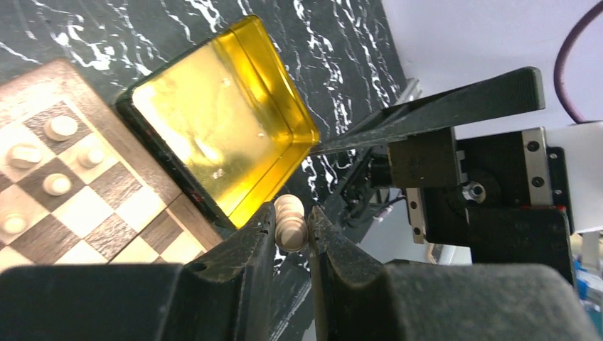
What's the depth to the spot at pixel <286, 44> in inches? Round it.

17 inches

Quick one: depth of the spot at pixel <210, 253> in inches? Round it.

3 inches

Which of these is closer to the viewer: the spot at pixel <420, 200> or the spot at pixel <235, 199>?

the spot at pixel <420, 200>

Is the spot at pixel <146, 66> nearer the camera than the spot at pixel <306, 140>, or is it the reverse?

the spot at pixel <146, 66>

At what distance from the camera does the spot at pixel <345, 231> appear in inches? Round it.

21 inches

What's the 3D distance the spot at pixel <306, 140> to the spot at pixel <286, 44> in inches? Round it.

6 inches

